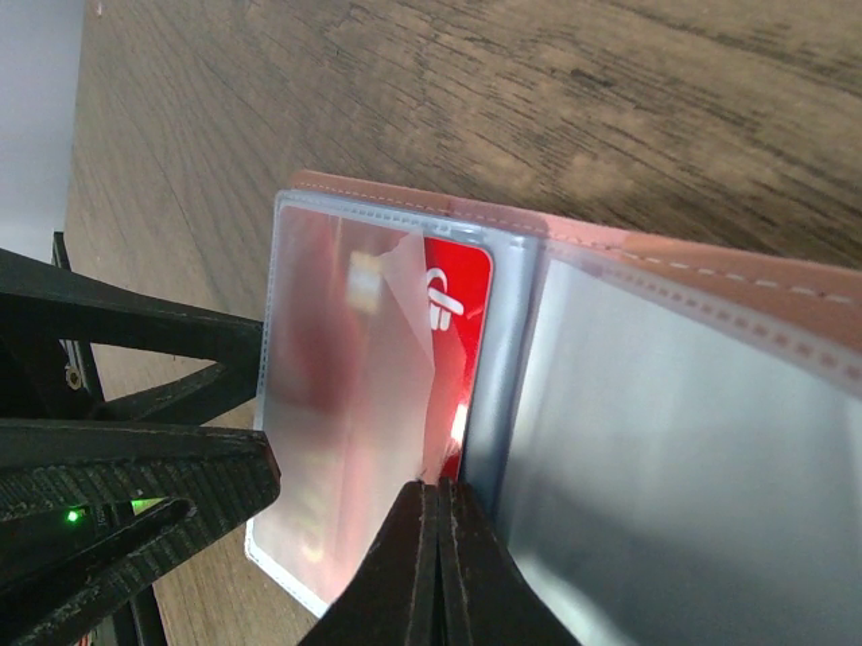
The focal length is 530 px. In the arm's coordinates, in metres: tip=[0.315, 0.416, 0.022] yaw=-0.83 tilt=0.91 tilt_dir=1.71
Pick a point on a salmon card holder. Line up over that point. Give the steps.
Salmon card holder: at (663, 470)
Where the gripper would land: (467, 503)
Offset right in the image ≈ 0.041 m
Offset up in the image ≈ 0.015 m
Image right, in the arm's axes = (cos(yaw), sin(yaw)) = (cos(-0.83), sin(-0.83)) = (0.675, -0.738)
Image up, in the arm's axes = (-sin(yaw), cos(yaw)) = (0.738, 0.675)
Move = offset right × image right + offset up × image up = 0.041 × (0.675, -0.738) + 0.015 × (0.738, 0.675) = (0.039, -0.020) m
New position = tip + move = (0.315, 0.416) + (0.039, -0.020) = (0.354, 0.396) m
Distance to move = √(0.039² + (-0.020)²) = 0.044 m
Lined up to begin with (within 0.02 m)? 0.044 ≥ 0.02, so no
